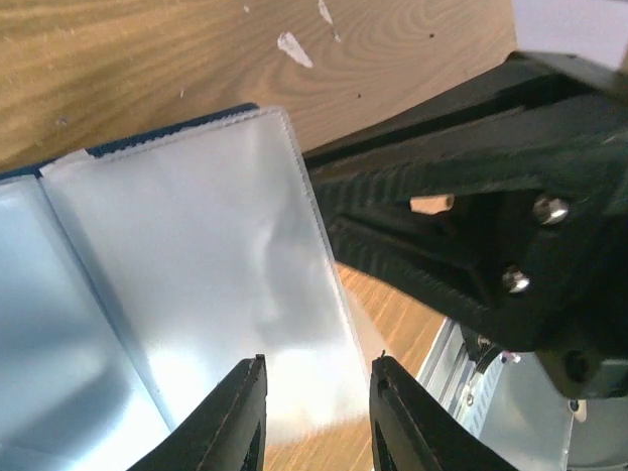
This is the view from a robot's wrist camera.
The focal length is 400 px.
Operator: Give me the range from the camera to the spot at (x=410, y=214).
Robot: 128 mm
Operator: Estimate, in the real 3D scene, the distance from the spot at (x=404, y=154) to the spot at (x=107, y=449).
Robot: 115 mm
Operator: how far the spot at (x=295, y=316) from the spot at (x=125, y=184)
Robot: 60 mm
